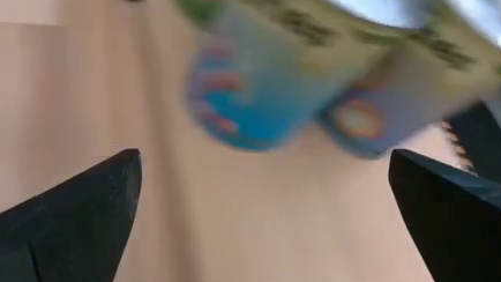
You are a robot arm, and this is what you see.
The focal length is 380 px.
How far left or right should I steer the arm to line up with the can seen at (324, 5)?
right 1.9 centimetres

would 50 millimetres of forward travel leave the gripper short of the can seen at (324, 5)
no

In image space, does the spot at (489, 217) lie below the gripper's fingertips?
yes

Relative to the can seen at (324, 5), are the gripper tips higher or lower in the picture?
lower

